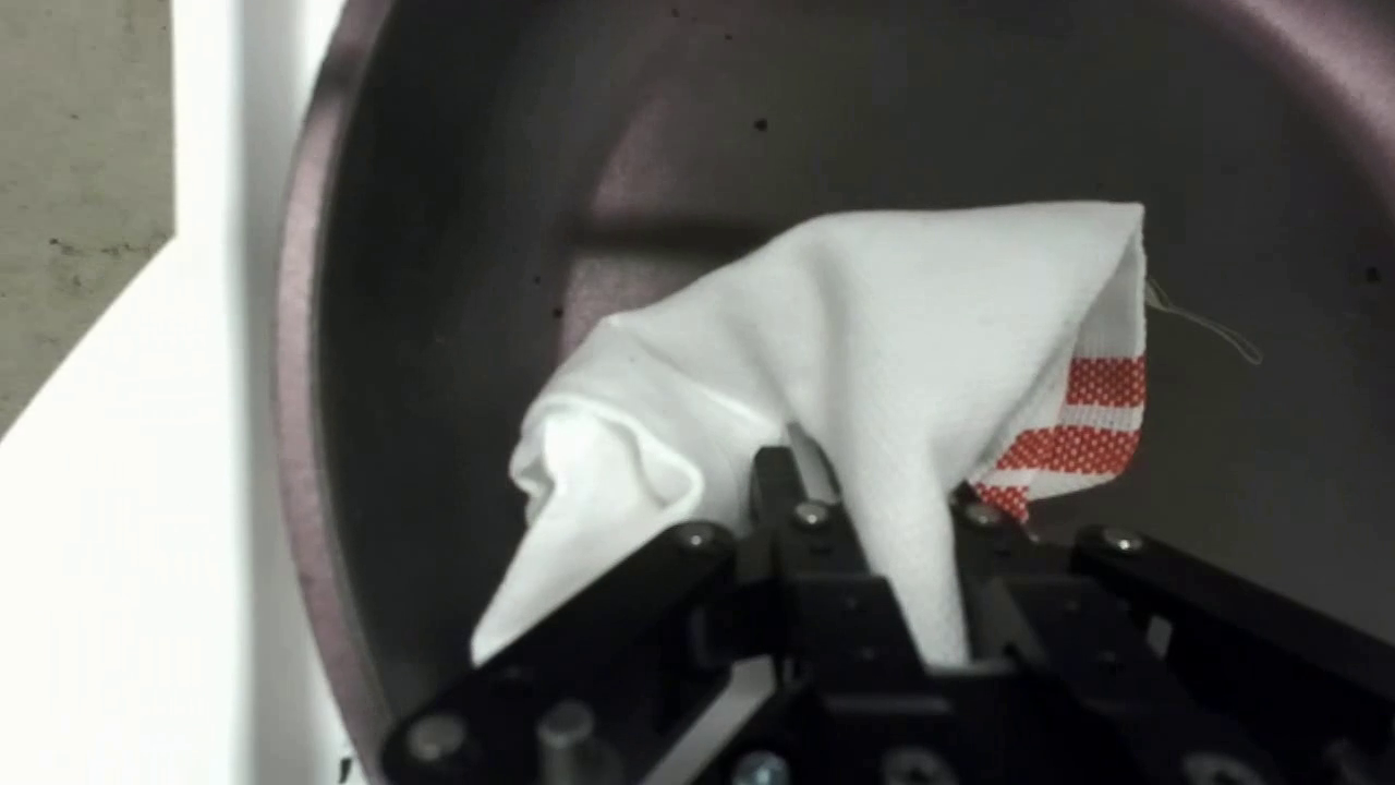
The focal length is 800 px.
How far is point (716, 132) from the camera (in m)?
0.197
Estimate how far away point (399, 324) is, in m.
0.148
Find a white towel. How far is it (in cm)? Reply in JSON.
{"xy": [928, 334], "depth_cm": 14.2}
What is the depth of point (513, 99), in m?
0.172
